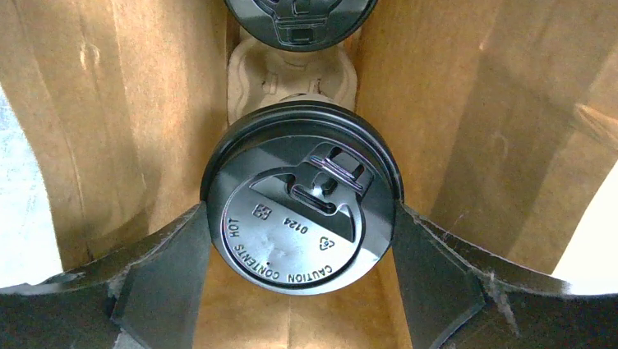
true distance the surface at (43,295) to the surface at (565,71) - 12.1 cm
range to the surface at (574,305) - 4.8 cm
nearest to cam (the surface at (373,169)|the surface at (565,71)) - The surface at (565,71)
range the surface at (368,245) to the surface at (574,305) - 9.8 cm
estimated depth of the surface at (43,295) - 5.2 cm
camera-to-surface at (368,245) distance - 14.4 cm
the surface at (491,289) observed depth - 6.9 cm
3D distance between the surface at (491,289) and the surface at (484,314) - 0.6 cm
